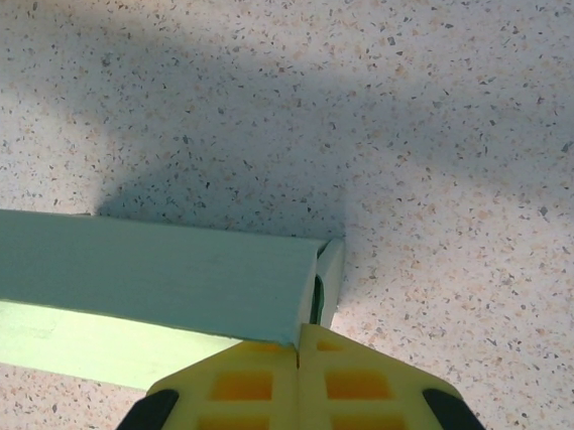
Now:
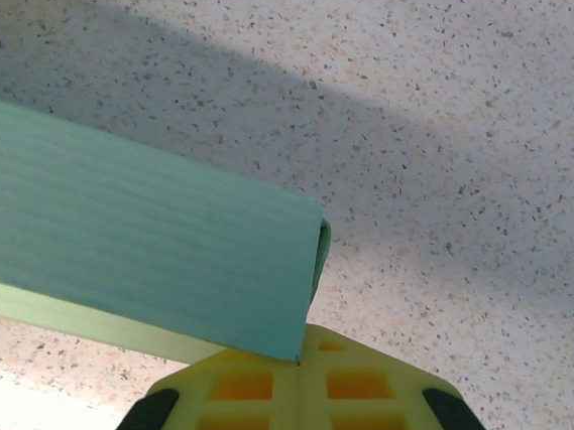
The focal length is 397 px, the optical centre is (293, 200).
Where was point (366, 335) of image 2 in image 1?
[439, 297]
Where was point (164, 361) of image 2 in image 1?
hidden
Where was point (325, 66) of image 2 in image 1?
[405, 20]
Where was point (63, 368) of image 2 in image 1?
hidden
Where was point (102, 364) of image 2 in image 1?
hidden
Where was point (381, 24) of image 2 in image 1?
out of view
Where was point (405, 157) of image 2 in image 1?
[494, 112]
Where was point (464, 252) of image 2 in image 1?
[564, 218]
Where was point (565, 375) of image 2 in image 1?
out of view
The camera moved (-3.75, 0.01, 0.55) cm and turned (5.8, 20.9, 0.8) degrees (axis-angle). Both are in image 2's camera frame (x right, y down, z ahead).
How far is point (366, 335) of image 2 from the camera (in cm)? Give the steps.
In image 1: (439, 297)
Lens distortion: small
Without the rotation = (439, 297) rotated by (-5.8, -20.9, -0.8) degrees = (291, 333)
Parallax in x = 291 - 366 = -75 px
Pixels from centre = 291 - 293 = -2 px
Depth = (focal length * move right - pixels from centre * move ahead) / parallax = (397 * (-3.75) - (-2) * 0.55) / (-75) = (-1488.75 - (-1.1)) / (-75) = -1487.65 / (-75) = 19.8 cm
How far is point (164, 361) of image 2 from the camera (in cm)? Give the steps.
In image 1: hidden, so can't triangulate
Depth by eye ≈ 18.5 cm
